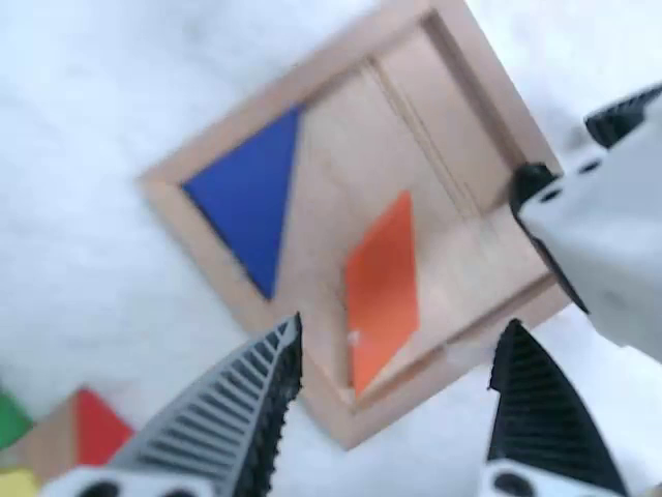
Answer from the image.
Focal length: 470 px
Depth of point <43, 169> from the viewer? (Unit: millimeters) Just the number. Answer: 167
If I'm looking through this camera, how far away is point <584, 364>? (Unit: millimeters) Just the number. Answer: 182
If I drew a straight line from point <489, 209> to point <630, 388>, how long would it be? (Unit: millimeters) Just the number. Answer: 91
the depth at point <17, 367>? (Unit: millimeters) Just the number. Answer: 177
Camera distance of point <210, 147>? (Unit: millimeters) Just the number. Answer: 166
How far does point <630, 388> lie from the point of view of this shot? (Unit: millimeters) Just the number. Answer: 184
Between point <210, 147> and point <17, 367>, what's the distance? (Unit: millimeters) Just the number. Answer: 111
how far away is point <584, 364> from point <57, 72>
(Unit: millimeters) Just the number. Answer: 221
